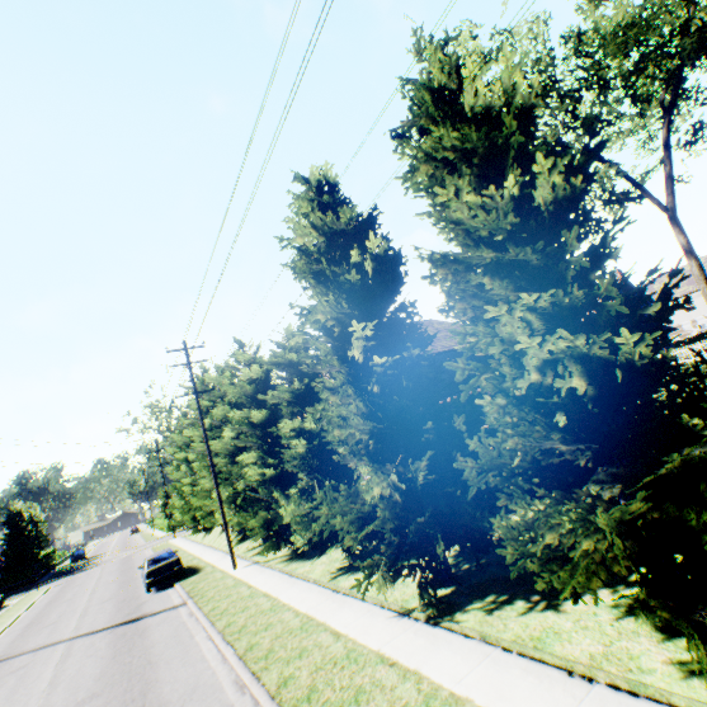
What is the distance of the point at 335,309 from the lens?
34.7 ft

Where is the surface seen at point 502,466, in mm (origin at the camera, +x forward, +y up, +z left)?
(7034, -1911, -2553)

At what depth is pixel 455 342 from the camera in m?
34.7

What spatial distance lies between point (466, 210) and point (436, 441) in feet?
18.0

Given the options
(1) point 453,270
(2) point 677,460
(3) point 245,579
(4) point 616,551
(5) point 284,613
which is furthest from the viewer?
(3) point 245,579

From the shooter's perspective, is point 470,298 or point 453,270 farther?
point 453,270

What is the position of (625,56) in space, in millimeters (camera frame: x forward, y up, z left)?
(19783, 15246, -13925)

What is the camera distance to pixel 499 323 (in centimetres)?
616

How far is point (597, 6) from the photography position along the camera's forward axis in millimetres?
17272

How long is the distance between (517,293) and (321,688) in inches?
304

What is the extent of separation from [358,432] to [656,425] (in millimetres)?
6056

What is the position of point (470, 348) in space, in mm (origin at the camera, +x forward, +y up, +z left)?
(6760, 106, -1959)

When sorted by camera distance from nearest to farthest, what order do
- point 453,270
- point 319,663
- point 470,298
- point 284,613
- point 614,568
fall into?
point 614,568
point 470,298
point 453,270
point 319,663
point 284,613

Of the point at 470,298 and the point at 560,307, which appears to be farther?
the point at 470,298

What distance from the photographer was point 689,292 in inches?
2181

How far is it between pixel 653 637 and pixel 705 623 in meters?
1.71

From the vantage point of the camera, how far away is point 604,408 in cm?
633

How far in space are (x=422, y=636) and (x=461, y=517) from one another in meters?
2.34

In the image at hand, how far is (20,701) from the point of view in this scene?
12.8m

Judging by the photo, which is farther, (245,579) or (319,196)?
(245,579)

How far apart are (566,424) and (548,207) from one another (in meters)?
3.30

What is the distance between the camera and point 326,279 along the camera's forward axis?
38.1 feet

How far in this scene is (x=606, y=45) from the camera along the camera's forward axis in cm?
1703
